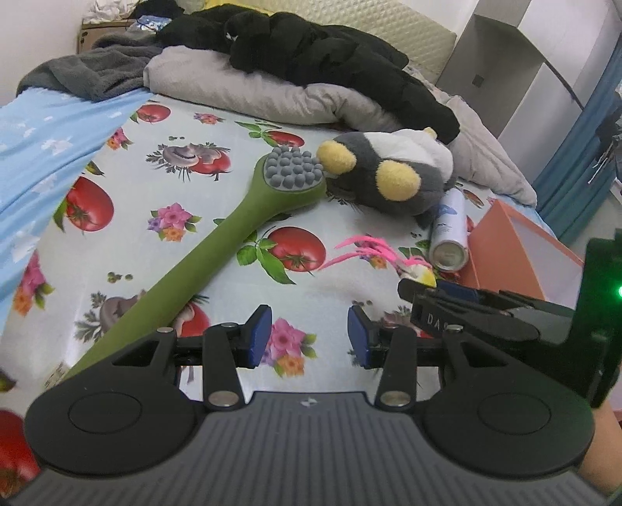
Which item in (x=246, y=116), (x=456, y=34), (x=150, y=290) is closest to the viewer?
(x=150, y=290)

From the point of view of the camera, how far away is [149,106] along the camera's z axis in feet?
1.398

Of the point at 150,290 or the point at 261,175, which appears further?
the point at 261,175

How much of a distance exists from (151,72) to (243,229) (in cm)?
47.3

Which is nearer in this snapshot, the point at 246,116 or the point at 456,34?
the point at 246,116

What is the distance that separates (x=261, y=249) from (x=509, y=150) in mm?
2141

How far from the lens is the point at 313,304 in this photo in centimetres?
29.1

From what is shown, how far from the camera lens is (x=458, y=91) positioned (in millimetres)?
1758

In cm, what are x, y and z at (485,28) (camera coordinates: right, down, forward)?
(125.3, -154.7, 134.6)

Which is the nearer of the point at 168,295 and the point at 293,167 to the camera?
the point at 168,295

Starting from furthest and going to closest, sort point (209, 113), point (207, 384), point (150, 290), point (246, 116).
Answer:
1. point (246, 116)
2. point (209, 113)
3. point (150, 290)
4. point (207, 384)

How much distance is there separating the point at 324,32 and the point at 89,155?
0.665 meters

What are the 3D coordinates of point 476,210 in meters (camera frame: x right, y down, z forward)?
(0.397, -0.083, 0.609)

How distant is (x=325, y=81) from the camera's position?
567 mm

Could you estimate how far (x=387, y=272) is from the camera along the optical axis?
0.361 meters

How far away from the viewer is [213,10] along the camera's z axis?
2.139 ft

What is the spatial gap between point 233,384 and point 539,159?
8.589 feet

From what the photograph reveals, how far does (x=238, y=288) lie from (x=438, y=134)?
0.539 m

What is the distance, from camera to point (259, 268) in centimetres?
29.9

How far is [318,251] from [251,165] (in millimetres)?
174

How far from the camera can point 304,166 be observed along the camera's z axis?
37.2 centimetres

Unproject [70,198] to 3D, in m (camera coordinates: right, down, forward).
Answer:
(-0.246, -0.048, 0.219)

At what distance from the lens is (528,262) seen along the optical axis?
0.273 metres
